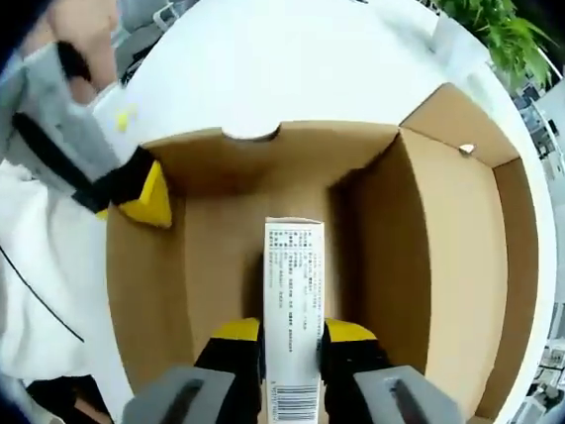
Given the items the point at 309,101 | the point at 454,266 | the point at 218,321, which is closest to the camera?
the point at 454,266

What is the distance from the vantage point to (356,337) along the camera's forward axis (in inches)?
3.09

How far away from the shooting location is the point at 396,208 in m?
0.106

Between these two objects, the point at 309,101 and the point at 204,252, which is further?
the point at 309,101

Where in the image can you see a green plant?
[487, 19]

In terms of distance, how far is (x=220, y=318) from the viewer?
5.70 inches

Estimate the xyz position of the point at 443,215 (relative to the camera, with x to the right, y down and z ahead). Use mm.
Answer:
(82, 0, 83)

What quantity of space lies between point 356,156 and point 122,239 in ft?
0.448

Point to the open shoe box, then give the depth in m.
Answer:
[427, 242], 0.080 m

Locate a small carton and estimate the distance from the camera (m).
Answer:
(295, 311), 0.086 m

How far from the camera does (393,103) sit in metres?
0.217

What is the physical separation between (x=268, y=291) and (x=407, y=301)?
0.249 ft

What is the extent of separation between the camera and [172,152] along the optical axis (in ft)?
0.302

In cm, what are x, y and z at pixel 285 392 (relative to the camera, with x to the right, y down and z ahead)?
(0.1, 8.8, 7.4)

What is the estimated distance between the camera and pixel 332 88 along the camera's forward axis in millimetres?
214

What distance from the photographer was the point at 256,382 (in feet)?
0.189

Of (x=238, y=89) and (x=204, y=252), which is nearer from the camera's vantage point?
(x=204, y=252)

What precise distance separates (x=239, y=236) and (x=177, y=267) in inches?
2.18

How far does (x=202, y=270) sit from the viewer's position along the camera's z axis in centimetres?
15.3

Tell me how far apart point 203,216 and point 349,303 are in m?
0.139
